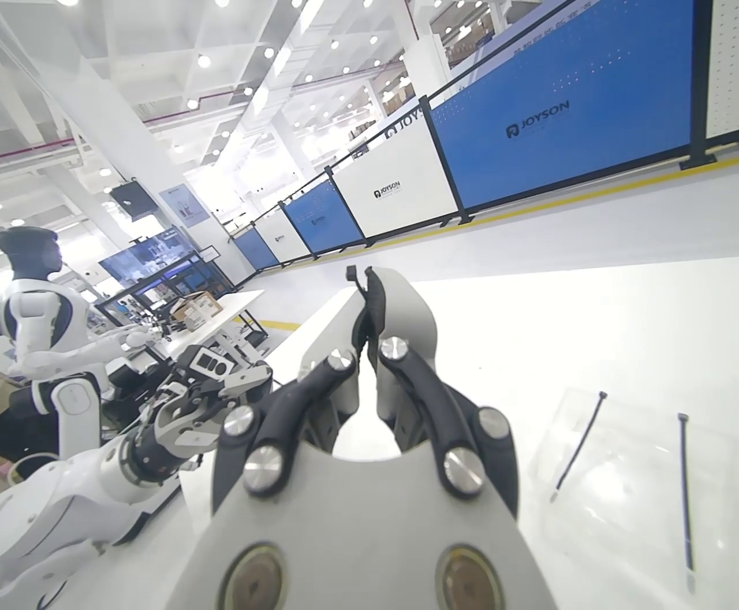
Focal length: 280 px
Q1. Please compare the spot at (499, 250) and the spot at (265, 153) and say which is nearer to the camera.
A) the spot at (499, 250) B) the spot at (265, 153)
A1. A

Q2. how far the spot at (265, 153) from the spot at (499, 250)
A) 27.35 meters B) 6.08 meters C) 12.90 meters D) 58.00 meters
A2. B

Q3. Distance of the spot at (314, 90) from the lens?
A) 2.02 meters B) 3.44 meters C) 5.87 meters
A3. C

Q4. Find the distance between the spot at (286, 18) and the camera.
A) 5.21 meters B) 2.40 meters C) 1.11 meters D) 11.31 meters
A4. A

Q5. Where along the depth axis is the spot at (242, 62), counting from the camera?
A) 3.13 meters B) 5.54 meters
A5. B

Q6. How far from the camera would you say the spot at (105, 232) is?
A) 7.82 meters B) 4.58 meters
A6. B

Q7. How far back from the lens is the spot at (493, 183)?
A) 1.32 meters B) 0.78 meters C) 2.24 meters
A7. C

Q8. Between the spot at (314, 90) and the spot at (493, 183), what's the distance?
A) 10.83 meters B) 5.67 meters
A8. B

